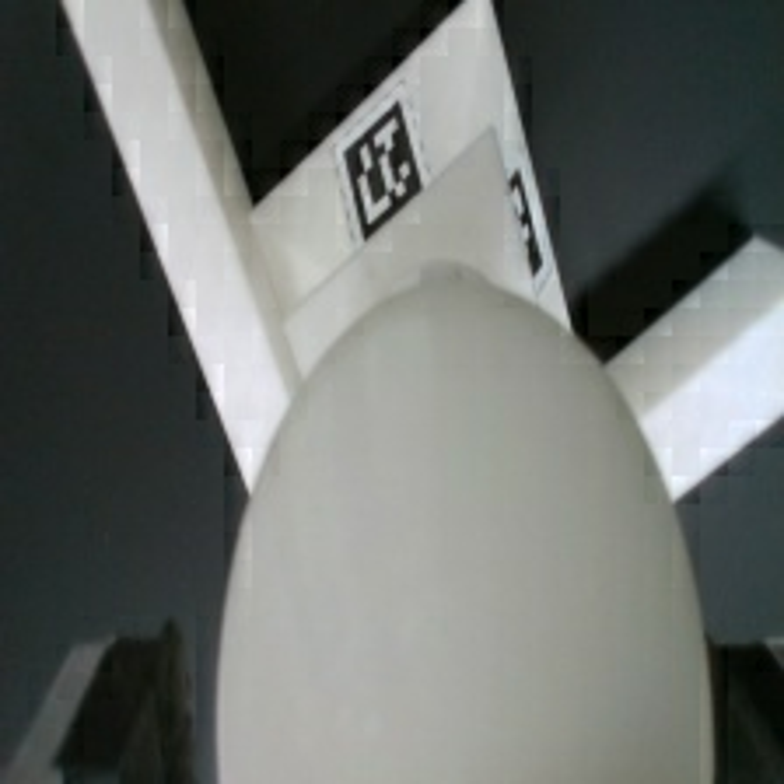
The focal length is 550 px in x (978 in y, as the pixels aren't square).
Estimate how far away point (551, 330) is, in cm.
7.1
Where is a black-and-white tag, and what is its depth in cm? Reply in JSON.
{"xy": [379, 159], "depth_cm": 17.0}
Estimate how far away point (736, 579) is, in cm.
21.8
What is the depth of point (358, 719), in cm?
6.3
